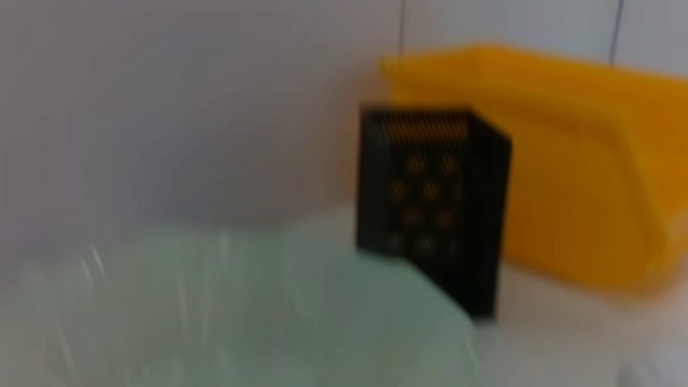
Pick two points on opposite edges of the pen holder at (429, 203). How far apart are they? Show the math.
Physical size ≈ 8.9 cm
Edges: (356, 205), (503, 216)
Size in the image = √((503 − 356)² + (216 − 205)²) = 147 px
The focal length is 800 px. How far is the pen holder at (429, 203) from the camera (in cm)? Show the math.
Distance = focal length × physical size ÷ size in the image = 800 × 8.9 ÷ 147 = 48.4 cm
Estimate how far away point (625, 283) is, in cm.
54.0
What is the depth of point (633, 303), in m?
0.51
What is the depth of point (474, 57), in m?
0.67
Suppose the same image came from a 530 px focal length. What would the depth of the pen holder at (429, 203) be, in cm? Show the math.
Distance = focal length × physical size ÷ size in the image = 530 × 8.9 ÷ 147 = 32.1 cm
